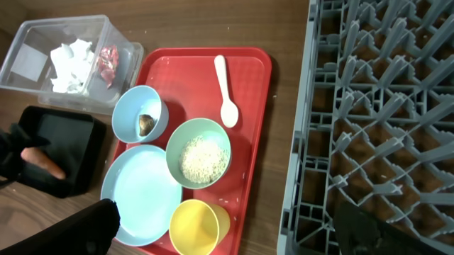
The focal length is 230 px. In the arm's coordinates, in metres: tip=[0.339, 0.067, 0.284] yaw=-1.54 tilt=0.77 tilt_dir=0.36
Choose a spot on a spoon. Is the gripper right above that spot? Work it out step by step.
Spoon: pixel (229, 109)
Where the gripper would land: (281, 200)
Offset right in the image ≈ -0.083 m
Offset up in the image ≈ 0.161 m
Image right, in the arm's axes = (cos(yaw), sin(yaw)) = (cos(-1.54), sin(-1.54)) = (0.031, -1.000)
Image up, in the arm's axes = (-sin(yaw), cos(yaw)) = (1.000, 0.031)
Move = offset right × image right + offset up × image up = -0.083 × (0.031, -1.000) + 0.161 × (1.000, 0.031) = (0.158, 0.088) m
Goal = tip + move = (0.339, 0.067) + (0.158, 0.088) = (0.497, 0.155) m
Distance to move = √(0.158² + 0.088²) = 0.181 m
Lined up (within 0.02 m)? 0.181 ≥ 0.02, so no
